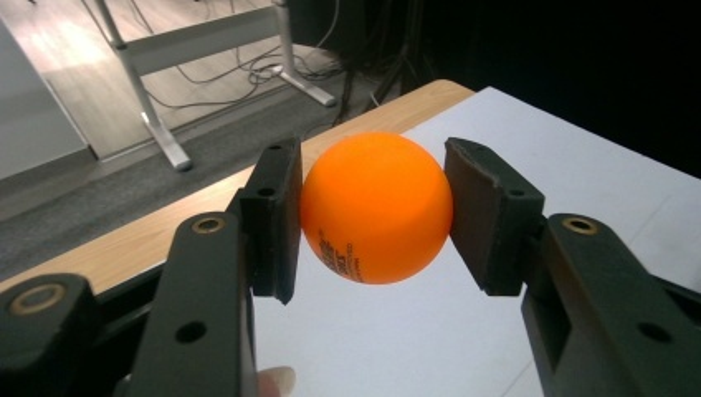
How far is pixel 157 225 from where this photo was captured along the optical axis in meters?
0.432

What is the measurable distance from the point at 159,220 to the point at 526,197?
45.1 cm

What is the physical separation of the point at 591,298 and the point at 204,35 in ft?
6.152

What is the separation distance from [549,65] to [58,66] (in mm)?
2748

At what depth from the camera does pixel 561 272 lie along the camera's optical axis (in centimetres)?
6.8

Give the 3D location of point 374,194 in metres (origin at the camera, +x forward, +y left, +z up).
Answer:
(0.098, -0.007, 0.001)

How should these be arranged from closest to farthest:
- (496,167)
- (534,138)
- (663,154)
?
(496,167), (534,138), (663,154)

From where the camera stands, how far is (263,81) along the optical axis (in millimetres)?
2090

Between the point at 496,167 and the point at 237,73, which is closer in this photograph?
the point at 496,167

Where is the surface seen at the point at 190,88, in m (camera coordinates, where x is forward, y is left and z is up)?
(2.034, 0.901, 0.626)

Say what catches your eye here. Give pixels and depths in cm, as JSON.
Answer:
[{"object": "ball", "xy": [376, 205], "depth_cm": 9.7}]

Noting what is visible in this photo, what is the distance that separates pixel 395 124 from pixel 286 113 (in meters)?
1.360

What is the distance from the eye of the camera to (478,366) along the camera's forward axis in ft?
0.963

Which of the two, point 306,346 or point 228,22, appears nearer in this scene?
point 306,346

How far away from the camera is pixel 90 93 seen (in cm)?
199.7

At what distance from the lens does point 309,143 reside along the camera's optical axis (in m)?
0.556

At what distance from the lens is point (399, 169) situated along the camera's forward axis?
10.1 centimetres

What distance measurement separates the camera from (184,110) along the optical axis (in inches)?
73.59
